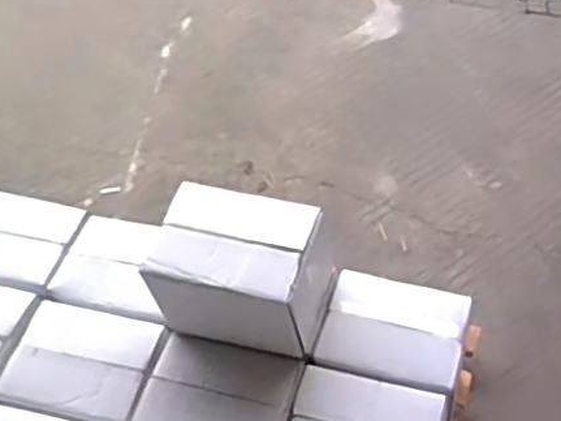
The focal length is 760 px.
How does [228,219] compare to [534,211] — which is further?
[534,211]

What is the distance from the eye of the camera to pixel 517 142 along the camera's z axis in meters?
1.980

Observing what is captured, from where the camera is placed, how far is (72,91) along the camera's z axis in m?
2.329

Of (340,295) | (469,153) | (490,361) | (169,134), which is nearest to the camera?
(340,295)

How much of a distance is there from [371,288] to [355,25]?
1.313 m

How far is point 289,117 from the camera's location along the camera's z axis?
2129mm

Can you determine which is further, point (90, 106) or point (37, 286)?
point (90, 106)

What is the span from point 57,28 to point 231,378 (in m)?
1.703

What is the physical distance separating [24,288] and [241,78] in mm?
1085

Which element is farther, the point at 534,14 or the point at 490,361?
the point at 534,14

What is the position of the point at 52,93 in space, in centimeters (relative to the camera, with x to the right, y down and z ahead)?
(-64.8, -33.5, 233.1)

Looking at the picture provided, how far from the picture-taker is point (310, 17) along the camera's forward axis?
2393 mm

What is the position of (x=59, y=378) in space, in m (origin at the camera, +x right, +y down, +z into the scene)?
(-0.342, 0.263, 1.239)

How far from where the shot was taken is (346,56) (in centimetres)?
225.5

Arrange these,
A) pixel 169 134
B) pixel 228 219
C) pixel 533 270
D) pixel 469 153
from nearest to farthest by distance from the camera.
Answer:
pixel 228 219 < pixel 533 270 < pixel 469 153 < pixel 169 134

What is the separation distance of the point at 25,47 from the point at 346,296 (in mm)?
1646

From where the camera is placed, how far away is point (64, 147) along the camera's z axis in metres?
2.176

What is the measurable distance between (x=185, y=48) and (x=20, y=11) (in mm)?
636

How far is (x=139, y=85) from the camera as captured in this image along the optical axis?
230.6 centimetres

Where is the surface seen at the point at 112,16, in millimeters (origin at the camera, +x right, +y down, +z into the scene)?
(-523, -612, 2543)

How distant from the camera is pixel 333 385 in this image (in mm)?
1161

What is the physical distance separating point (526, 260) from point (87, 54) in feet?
4.806

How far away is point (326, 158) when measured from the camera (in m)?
2.010
